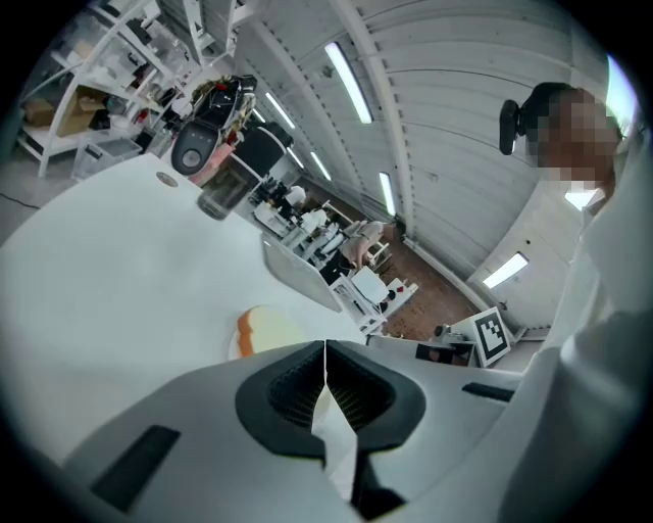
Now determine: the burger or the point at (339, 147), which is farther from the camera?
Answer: not in frame
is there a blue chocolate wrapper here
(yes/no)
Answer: no
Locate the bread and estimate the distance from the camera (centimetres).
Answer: (267, 330), 16.9 centimetres
